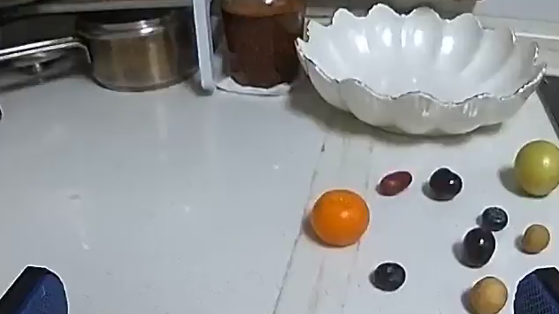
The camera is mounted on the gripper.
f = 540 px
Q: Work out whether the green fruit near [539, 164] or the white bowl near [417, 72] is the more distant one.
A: The white bowl
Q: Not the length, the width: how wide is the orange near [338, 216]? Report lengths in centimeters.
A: 4.6 cm
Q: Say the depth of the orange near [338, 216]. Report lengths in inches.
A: 15.7 in
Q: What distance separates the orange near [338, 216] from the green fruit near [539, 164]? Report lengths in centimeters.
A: 18.7 cm
